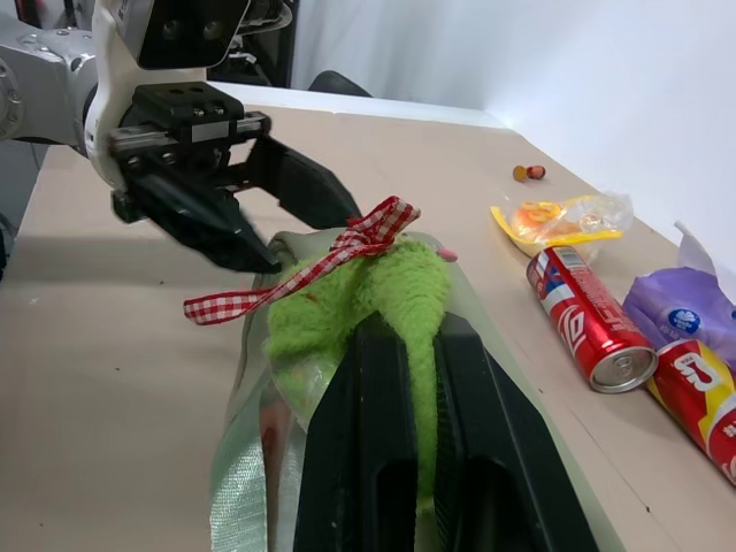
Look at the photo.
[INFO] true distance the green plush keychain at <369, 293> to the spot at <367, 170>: 20.9 inches
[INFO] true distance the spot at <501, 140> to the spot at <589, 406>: 24.4 inches
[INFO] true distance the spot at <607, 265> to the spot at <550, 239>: 5.4 inches
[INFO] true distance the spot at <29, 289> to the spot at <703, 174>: 29.9 inches
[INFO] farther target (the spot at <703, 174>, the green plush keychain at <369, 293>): the spot at <703, 174>
